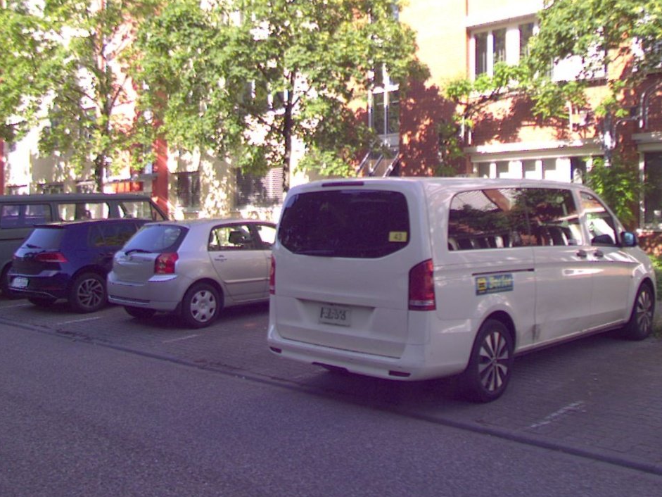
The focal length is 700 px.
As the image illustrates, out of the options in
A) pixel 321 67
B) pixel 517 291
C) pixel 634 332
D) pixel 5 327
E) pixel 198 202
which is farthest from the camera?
pixel 198 202

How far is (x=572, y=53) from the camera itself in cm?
1084

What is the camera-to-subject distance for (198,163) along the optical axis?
27.8 meters

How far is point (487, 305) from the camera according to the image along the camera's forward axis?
221 inches

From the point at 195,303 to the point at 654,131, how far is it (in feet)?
39.3

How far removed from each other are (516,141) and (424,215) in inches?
560

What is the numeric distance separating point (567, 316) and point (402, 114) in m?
14.9

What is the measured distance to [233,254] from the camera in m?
10.00

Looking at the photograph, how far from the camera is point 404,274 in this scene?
5269mm

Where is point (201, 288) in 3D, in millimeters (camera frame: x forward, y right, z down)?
(9583, -1742, 509)

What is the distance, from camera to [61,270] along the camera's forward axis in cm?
1094

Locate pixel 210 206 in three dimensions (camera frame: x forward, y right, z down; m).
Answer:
(27.36, -4.65, -1.61)

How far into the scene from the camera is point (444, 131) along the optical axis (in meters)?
18.6

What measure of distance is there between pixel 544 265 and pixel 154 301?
205 inches

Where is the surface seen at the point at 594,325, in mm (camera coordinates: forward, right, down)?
(7143, 2689, 753)

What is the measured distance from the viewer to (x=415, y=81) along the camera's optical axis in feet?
56.7

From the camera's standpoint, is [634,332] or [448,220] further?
[634,332]

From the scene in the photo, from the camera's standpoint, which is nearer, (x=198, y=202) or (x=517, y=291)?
(x=517, y=291)

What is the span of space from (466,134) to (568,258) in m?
12.4

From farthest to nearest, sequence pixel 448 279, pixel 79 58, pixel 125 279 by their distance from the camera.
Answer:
pixel 79 58 > pixel 125 279 > pixel 448 279

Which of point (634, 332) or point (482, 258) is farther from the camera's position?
point (634, 332)

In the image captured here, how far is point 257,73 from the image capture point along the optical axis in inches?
580

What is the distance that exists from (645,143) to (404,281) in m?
13.3
